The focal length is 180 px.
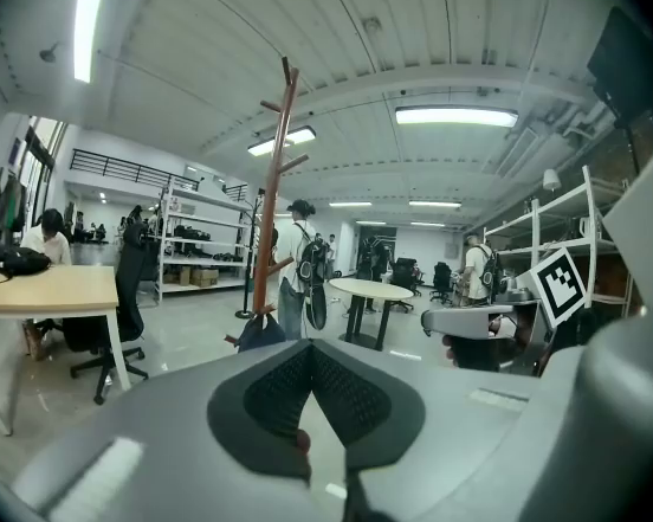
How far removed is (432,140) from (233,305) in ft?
13.62

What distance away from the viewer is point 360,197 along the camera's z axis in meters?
5.35

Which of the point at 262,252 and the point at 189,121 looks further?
the point at 189,121

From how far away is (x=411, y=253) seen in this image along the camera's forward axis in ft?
20.31

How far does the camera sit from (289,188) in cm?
510.3

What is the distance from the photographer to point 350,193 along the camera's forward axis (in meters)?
5.21

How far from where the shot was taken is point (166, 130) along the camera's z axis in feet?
6.44

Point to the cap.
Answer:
(262, 330)

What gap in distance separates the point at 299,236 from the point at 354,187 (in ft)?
12.16

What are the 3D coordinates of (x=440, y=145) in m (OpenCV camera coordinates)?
(1.822, -1.792, 2.266)

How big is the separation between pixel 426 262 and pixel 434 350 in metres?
4.59

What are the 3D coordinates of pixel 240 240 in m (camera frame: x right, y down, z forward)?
(-2.167, -0.506, 4.197)

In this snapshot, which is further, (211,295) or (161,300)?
(211,295)

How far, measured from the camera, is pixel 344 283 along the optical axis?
214.8cm

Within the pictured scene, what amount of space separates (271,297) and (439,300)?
526.6cm

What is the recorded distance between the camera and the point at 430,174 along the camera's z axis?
3.26m

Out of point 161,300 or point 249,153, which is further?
point 249,153

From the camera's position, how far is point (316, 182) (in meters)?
4.55
